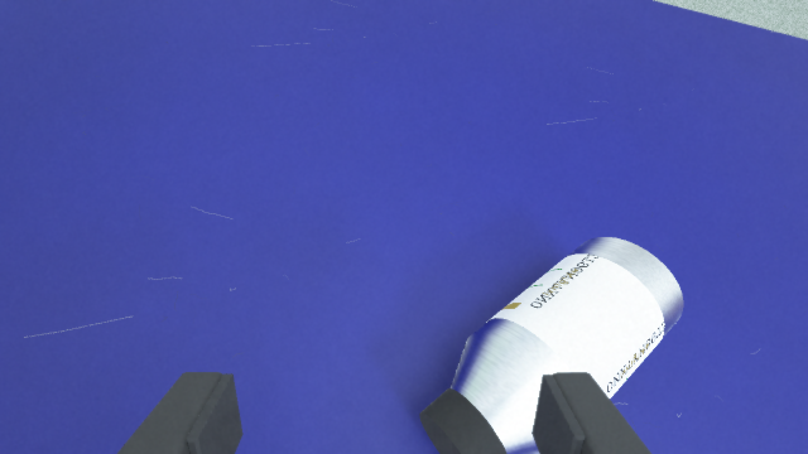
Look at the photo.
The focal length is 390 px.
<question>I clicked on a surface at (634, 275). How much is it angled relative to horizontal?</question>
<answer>Approximately 5°</answer>
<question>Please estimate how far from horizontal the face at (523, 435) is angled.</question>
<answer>Approximately 45°</answer>
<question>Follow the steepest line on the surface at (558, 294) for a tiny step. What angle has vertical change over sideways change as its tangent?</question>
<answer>Approximately 38°</answer>
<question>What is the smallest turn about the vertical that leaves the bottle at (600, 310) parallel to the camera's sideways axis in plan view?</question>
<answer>Approximately 38°</answer>
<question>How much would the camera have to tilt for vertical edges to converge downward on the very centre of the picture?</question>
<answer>Approximately 32°</answer>
